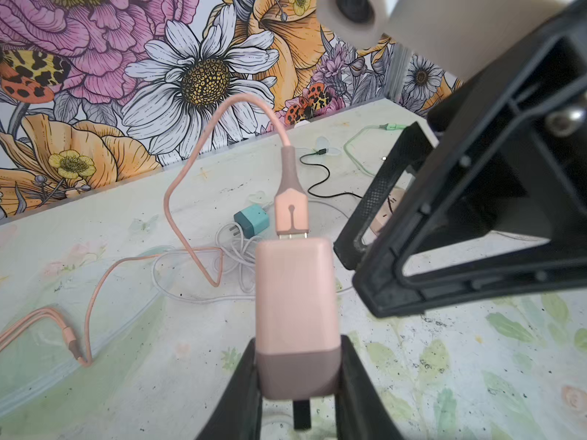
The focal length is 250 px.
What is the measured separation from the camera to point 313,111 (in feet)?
2.262

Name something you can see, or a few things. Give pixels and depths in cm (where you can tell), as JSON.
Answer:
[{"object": "pink cable", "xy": [167, 202]}, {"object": "pink charger", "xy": [295, 290], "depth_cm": 7.8}, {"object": "teal charger", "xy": [251, 223], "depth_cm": 39.3}]

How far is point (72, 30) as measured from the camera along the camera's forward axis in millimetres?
367

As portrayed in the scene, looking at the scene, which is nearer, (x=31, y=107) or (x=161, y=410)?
(x=161, y=410)

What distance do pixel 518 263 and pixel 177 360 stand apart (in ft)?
1.093

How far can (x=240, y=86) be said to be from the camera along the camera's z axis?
21.38 inches

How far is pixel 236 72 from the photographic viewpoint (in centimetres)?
51.9

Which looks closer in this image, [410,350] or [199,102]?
[410,350]

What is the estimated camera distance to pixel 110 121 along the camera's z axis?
0.460 metres

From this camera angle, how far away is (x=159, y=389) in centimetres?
27.9

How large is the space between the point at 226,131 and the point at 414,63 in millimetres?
575

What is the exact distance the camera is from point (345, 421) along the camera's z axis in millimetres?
75

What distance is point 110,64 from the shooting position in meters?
0.412

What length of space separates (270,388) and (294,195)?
0.211 ft

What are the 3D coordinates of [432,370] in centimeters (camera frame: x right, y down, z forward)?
(16.0, 16.1, 28.5)

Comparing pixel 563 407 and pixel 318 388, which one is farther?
pixel 563 407

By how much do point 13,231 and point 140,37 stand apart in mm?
369

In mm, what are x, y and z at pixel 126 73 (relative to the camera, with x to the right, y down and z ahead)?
(-289, -239, 429)
